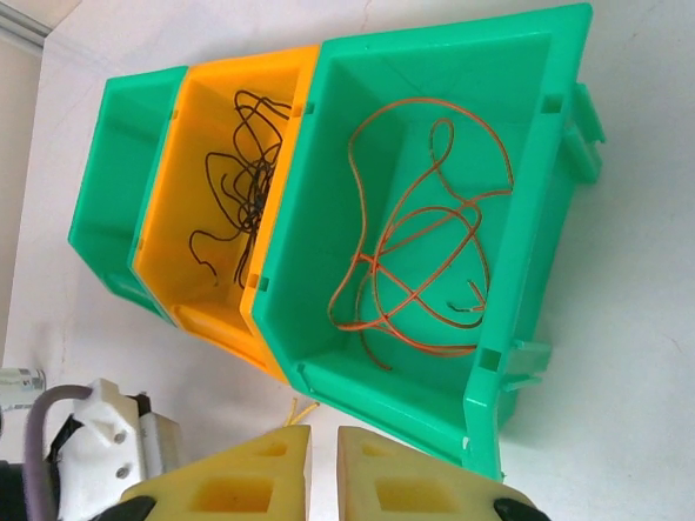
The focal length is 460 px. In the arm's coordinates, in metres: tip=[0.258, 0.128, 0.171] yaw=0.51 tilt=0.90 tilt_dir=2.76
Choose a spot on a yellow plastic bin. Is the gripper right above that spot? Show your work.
Yellow plastic bin: at (193, 282)
Where the gripper would land: (478, 417)
Offset right in the image ≈ -0.214 m
Offset up in the image ≈ 0.078 m
Image right, in the arm's axes = (cos(yaw), sin(yaw)) = (cos(0.51), sin(0.51)) = (0.873, 0.488)
Image up, in the arm's axes = (-sin(yaw), cos(yaw)) = (-0.488, 0.873)
Move = offset right × image right + offset up × image up = -0.214 × (0.873, 0.488) + 0.078 × (-0.488, 0.873) = (-0.225, -0.036) m
Goal = tip + move = (0.258, 0.128) + (-0.225, -0.036) = (0.033, 0.092) m
Length of the move = √((-0.225)² + (-0.036)²) = 0.228 m
Lined up (within 0.02 m)? 0.228 ≥ 0.02, so no
